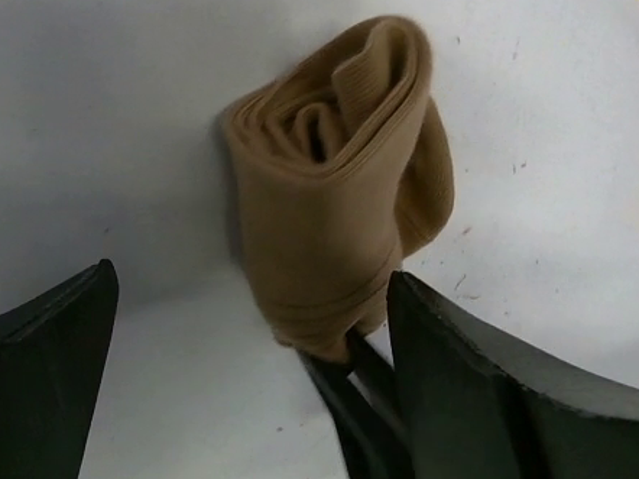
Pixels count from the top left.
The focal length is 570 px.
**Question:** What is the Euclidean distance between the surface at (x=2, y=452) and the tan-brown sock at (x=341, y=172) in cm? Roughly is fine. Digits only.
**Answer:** 9

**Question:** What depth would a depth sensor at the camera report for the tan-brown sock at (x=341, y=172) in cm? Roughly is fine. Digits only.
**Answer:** 14

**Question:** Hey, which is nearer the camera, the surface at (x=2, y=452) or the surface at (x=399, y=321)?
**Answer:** surface at (x=2, y=452)

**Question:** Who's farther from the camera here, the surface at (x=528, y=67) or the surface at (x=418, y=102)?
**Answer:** surface at (x=528, y=67)

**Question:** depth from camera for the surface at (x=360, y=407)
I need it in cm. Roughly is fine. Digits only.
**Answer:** 16

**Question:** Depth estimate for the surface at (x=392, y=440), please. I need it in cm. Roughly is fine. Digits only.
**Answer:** 16

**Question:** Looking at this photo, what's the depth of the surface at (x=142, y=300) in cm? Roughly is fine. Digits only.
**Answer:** 17

